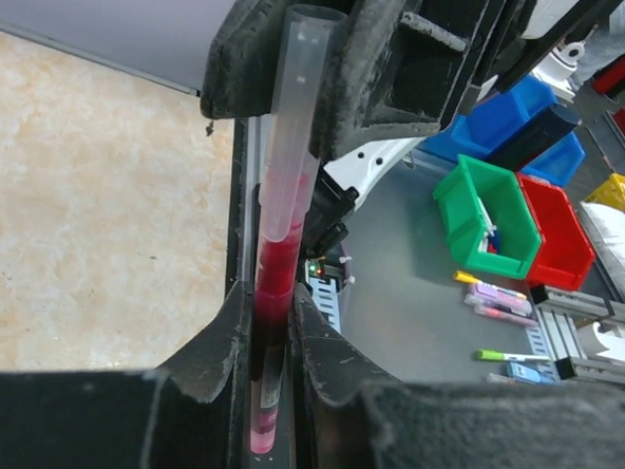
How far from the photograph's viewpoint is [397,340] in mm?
597

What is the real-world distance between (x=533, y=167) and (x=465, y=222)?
0.33 meters

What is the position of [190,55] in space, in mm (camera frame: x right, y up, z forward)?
(-187, 274, 682)

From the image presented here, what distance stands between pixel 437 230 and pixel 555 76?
76.0cm

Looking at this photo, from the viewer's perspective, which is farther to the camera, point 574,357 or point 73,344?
point 574,357

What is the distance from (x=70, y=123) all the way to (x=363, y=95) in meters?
0.56

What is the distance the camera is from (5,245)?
1.382ft

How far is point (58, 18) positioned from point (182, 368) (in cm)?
71.3

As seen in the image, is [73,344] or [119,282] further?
[119,282]

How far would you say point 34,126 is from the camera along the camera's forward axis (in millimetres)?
504

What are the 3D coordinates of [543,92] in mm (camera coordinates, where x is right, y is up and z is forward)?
(487, 302, 1010)

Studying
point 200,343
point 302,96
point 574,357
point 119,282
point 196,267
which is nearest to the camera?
point 302,96

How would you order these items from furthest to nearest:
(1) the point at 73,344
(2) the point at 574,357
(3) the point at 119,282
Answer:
(2) the point at 574,357 > (3) the point at 119,282 > (1) the point at 73,344

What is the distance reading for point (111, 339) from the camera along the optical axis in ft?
1.40

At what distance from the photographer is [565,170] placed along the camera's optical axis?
3.099ft

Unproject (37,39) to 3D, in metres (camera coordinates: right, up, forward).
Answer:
(-0.366, 0.260, 0.573)

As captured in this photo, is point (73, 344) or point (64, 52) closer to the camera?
point (73, 344)

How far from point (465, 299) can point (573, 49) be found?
87.7cm

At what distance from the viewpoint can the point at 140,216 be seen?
51.3cm

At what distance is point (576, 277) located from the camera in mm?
784

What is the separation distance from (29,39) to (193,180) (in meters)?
0.29

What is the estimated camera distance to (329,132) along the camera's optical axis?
0.07m

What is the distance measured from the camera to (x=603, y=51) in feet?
4.26
